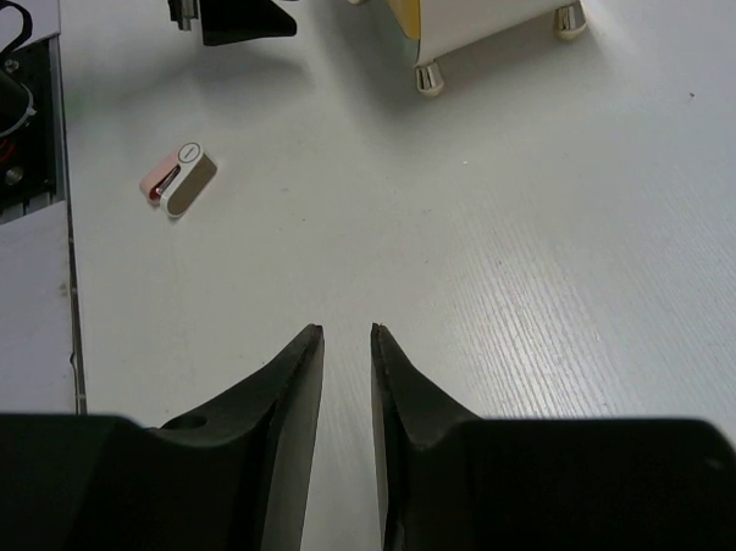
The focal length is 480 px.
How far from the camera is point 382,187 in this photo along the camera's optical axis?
0.392 meters

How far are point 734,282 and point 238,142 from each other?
0.404 meters

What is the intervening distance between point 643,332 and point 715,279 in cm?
6.1

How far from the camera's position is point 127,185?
44.7 cm

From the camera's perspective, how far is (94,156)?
0.469 metres

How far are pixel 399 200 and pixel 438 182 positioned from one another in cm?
3.4

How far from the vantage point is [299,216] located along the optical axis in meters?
0.398

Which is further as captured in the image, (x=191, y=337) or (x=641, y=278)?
(x=191, y=337)

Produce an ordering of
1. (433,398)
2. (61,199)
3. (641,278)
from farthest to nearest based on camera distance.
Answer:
(61,199) → (641,278) → (433,398)

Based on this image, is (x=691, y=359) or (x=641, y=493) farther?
(x=691, y=359)

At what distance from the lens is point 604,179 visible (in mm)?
358

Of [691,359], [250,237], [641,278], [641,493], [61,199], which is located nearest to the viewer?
[641,493]

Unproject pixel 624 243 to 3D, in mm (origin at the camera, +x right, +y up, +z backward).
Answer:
(182, 23, -339)

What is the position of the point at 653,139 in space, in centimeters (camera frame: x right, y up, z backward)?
(21.7, 10.3, -36.2)

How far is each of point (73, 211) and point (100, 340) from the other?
0.140 metres

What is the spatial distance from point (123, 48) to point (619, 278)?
53.9 centimetres

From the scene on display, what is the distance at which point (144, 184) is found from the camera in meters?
0.415

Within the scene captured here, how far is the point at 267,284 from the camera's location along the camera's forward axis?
381mm

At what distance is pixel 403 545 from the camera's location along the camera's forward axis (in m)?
0.071

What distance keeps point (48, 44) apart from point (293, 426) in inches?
25.03

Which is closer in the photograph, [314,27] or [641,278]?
[641,278]

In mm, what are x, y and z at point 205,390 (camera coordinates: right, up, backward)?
(-123, -88, -360)

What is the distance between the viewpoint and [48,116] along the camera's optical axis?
1.617ft
